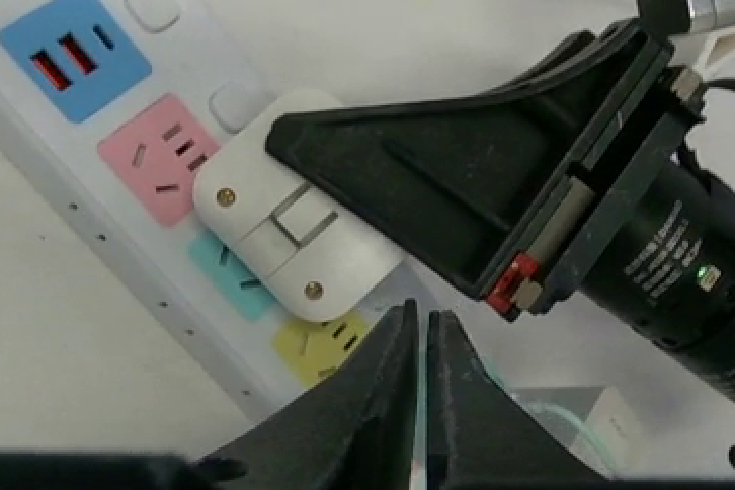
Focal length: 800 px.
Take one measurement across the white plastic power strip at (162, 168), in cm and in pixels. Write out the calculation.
True size ≈ 8.1 cm
Opposite edges: (81, 236), (264, 85)
Size in the image = sqrt((264 - 81)^2 + (236 - 85)^2) = 237 px
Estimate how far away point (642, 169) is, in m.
0.237
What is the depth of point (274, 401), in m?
0.264
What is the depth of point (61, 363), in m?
0.253
